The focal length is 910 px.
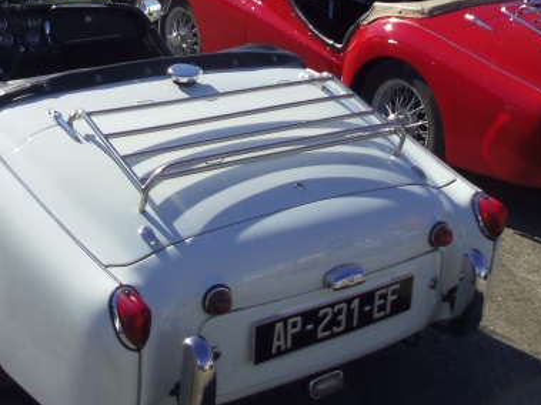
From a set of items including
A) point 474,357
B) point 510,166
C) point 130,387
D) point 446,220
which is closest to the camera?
point 130,387

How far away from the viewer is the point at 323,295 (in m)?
2.57

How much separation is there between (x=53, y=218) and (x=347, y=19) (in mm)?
3954

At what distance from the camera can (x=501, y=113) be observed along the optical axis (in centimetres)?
425

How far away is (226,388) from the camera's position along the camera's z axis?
8.10 feet

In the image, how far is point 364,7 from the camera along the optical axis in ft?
19.7

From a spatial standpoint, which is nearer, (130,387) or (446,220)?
(130,387)

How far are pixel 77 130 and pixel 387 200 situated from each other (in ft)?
3.21

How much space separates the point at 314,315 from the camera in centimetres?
256

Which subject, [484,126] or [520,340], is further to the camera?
[484,126]

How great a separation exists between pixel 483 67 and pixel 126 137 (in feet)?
7.33

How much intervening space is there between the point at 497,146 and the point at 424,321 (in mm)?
1646

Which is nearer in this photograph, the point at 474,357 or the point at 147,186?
the point at 147,186

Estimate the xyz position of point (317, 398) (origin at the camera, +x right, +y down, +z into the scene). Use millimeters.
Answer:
(130, 544, 2603)

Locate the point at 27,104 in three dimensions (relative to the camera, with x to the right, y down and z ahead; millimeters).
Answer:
(-804, -322, 2948)

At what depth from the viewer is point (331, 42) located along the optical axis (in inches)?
214

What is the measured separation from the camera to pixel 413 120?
4.79 m

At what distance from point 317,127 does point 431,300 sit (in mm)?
674

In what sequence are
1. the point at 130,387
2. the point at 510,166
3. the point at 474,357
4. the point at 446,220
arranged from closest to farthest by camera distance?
the point at 130,387 < the point at 446,220 < the point at 474,357 < the point at 510,166

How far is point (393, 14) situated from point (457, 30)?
410mm

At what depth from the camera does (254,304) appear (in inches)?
96.4

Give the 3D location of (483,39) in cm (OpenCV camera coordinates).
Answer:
(108, -83, 457)

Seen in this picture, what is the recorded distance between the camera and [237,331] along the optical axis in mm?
2433
